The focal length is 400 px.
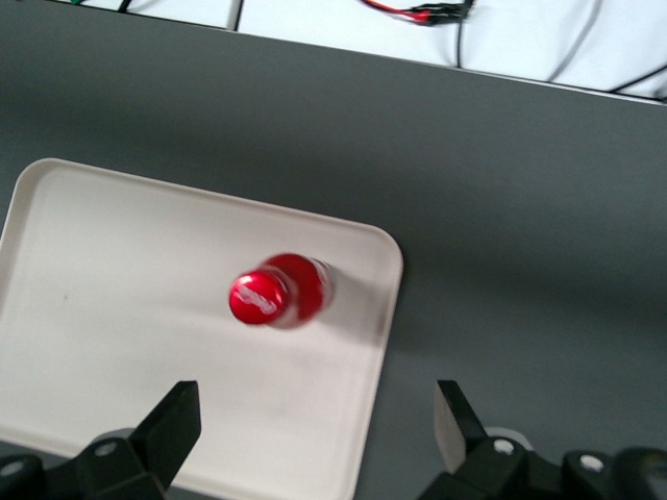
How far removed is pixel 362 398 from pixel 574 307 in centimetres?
21.0

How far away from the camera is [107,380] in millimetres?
378

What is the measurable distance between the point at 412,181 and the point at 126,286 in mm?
290

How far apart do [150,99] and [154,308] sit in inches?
8.10

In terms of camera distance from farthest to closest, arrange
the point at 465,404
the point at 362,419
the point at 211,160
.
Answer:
the point at 211,160, the point at 362,419, the point at 465,404

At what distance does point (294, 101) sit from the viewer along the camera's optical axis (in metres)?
0.39

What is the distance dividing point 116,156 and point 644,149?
50.3cm

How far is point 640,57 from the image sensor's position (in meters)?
0.38

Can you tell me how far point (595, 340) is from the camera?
0.36 m

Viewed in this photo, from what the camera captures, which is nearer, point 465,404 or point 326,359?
point 465,404

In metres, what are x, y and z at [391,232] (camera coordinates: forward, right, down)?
(0.375, 0.049, -0.016)

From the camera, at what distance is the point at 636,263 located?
14.27 inches

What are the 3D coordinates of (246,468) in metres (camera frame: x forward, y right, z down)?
(0.366, -0.085, 0.200)

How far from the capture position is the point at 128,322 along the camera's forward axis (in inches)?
14.98

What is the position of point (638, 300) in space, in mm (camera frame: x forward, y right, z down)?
(360, 272, 46)

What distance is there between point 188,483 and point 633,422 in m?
0.41

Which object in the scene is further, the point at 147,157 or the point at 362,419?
the point at 147,157

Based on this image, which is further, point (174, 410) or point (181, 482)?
point (181, 482)

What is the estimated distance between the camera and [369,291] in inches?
14.59

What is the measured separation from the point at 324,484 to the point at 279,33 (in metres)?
0.43

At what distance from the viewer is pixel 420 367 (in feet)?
1.20

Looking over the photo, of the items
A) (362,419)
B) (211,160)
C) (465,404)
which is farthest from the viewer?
(211,160)

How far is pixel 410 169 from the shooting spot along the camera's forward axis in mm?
377
